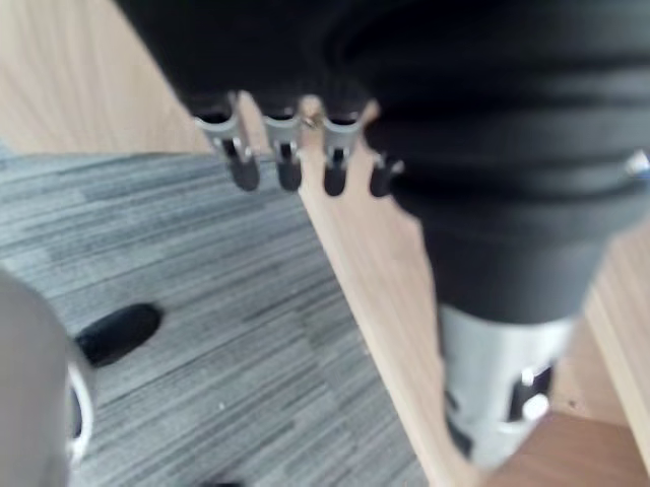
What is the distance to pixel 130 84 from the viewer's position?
345mm

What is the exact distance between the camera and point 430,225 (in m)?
0.05

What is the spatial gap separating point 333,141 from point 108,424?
1.848ft

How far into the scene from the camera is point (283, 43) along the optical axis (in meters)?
0.06

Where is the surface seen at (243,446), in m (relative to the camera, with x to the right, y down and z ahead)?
(-0.154, 0.341, 0.528)

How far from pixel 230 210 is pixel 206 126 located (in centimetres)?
50.1

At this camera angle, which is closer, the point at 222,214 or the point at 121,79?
the point at 121,79

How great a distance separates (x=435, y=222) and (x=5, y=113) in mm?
503

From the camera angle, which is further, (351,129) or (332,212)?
(332,212)

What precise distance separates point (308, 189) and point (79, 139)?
0.36m

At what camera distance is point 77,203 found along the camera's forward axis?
0.49m

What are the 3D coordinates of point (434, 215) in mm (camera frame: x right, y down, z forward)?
(17, -6, 51)

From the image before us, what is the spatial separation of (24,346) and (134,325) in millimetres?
376

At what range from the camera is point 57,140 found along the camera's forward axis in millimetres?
414

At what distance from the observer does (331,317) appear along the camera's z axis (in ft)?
2.12

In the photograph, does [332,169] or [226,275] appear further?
[226,275]

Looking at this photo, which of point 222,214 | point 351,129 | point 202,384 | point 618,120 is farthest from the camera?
point 222,214

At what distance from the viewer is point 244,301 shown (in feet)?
1.88

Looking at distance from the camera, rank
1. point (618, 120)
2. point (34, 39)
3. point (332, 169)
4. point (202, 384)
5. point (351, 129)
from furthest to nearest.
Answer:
point (202, 384) > point (34, 39) > point (332, 169) > point (351, 129) > point (618, 120)

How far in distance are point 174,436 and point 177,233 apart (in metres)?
0.33

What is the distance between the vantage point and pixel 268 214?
627 millimetres

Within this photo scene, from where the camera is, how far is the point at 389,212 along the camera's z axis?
0.68 meters

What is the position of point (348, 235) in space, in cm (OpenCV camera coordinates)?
(3.4, -3.0, 63.0)
